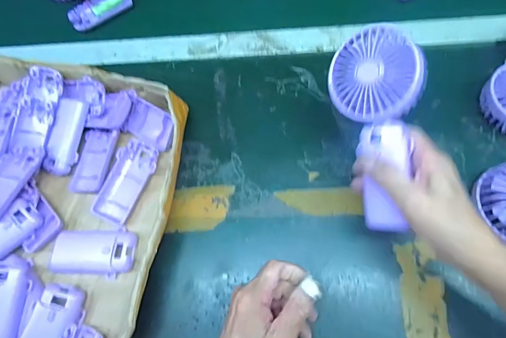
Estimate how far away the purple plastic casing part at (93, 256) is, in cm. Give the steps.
Edges: (52, 247), (134, 255)
Physical size: about 8.9 cm
Size in the image = sqrt((134 - 52)^2 + (255 - 247)^2) = 82 px
Focal length: about 340 px
Depth = focal length * physical size / size in the image = 340 * 8.9 / 82 = 36.9 cm
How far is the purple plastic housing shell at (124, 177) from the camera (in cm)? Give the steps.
Edges: (144, 144), (106, 219)
Physical size: about 9.7 cm
Size in the image = sqrt((144 - 106)^2 + (219 - 144)^2) = 84 px
Depth = focal length * physical size / size in the image = 340 * 9.7 / 84 = 39.3 cm
